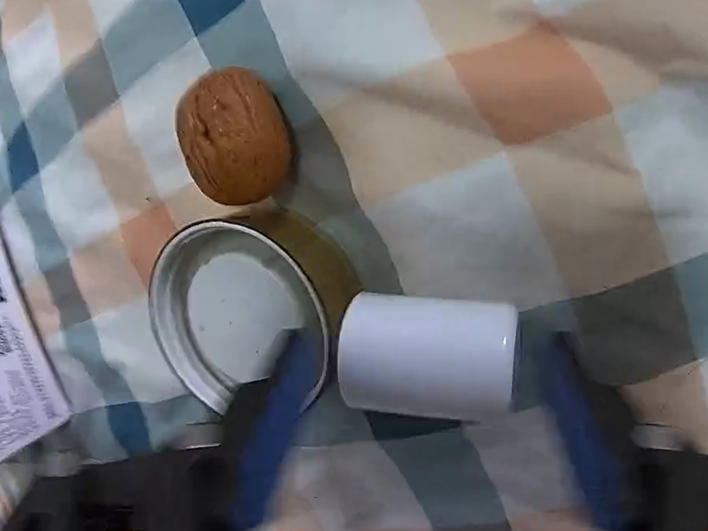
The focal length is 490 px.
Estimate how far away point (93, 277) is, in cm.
18.0
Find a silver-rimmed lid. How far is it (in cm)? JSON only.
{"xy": [234, 301], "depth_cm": 13.7}
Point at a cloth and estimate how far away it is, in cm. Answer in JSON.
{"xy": [589, 7], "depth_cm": 11.2}
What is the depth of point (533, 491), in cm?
14.3
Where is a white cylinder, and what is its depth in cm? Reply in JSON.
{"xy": [429, 356], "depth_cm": 10.4}
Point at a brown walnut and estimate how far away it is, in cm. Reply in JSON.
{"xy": [234, 137], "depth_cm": 12.6}
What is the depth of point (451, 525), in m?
0.153
